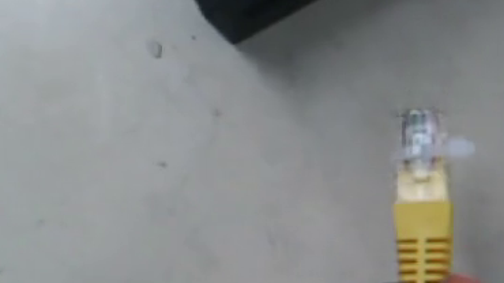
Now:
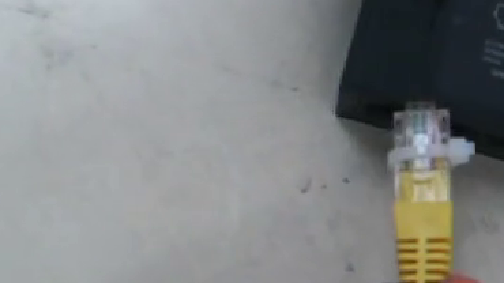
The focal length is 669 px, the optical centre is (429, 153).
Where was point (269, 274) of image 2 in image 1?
[146, 136]
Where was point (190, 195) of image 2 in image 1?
[61, 87]
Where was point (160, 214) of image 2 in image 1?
[41, 109]
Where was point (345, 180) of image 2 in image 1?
[193, 37]
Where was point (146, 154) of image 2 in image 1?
[15, 63]
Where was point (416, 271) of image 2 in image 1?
moved
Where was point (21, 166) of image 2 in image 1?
out of view
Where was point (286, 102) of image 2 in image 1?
out of view
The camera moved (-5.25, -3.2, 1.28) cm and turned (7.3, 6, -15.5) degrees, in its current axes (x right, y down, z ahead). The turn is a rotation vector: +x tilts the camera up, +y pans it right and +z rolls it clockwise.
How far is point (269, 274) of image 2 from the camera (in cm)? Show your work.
Match in image 1: (146, 136)
Lens distortion: small
Corrected for the turn = (146, 136) rotated by (-7.3, -6, 15.5) degrees = (65, 133)
Disparity in x = 65 - 269 = -204 px
Pixels from centre = 65 - 429 = -364 px
Depth = (focal length * move right - pixels from centre * move ahead) / disparity = (669 * (-5.25) - (-364) * 1.28) / (-204) = (-3512.25 - (-465.92)) / (-204) = -3046.33 / (-204) = 14.9 cm
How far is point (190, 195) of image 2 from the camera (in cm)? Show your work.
Match in image 1: (61, 87)
Lens distortion: small
Corrected for the turn = (61, 87) rotated by (-7.3, -6, 15.5) degrees = (-7, 60)
Disparity in x = -7 - 190 = -197 px
Pixels from centre = -7 - 429 = -436 px
Depth = (focal length * move right - pixels from centre * move ahead) / disparity = (669 * (-5.25) - (-436) * 1.28) / (-197) = (-3512.25 - (-558.08)) / (-197) = -2954.17 / (-197) = 15.0 cm
